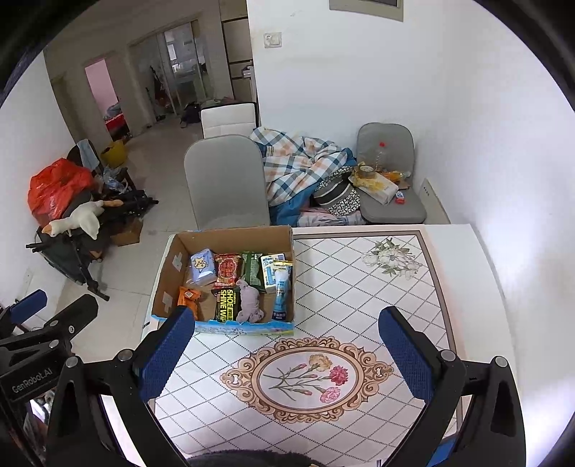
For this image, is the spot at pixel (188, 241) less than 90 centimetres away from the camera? Yes
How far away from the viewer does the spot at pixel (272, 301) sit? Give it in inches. Approximately 21.7 inches.
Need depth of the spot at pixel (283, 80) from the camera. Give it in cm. Roughly 95.3 centimetres from the viewpoint.
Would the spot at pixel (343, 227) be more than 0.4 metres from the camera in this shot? Yes
